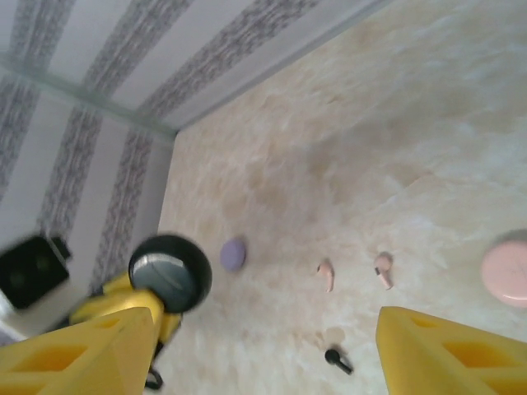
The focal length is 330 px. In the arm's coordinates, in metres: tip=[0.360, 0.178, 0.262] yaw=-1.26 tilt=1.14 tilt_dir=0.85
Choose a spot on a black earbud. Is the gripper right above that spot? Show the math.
Black earbud: at (338, 360)
Where the gripper would land: (508, 340)
Error right in the picture ~ -0.154 m
Error up in the picture ~ -0.015 m
Picture right, in the arm's axes = (cos(yaw), sin(yaw)) = (cos(-1.26), sin(-1.26)) = (0.306, -0.952)
Picture up, in the arm's axes = (-sin(yaw), cos(yaw)) = (0.952, 0.306)
Move = error right * picture right + error up * picture up = -0.154 * (0.306, -0.952) + (-0.015) * (0.952, 0.306) = (-0.061, 0.142) m
Goal = tip + move = (0.360, 0.178) + (-0.061, 0.142) = (0.299, 0.320) m
Distance to move = sqrt((-0.061)**2 + 0.142**2) = 0.155 m
Lined up (within 0.02 m)? 0.155 >= 0.02, so no
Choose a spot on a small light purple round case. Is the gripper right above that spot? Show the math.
Small light purple round case: at (232, 254)
Where the gripper would land: (508, 340)
Error right in the picture ~ -0.323 m
Error up in the picture ~ 0.134 m
Picture right, in the arm's axes = (cos(yaw), sin(yaw)) = (cos(-1.26), sin(-1.26)) = (0.306, -0.952)
Picture up, in the arm's axes = (-sin(yaw), cos(yaw)) = (0.952, 0.306)
Move = error right * picture right + error up * picture up = -0.323 * (0.306, -0.952) + 0.134 * (0.952, 0.306) = (0.029, 0.348) m
Goal = tip + move = (0.360, 0.178) + (0.029, 0.348) = (0.389, 0.526) m
Distance to move = sqrt(0.029**2 + 0.348**2) = 0.349 m
Lined up (within 0.02 m)? 0.349 >= 0.02, so no
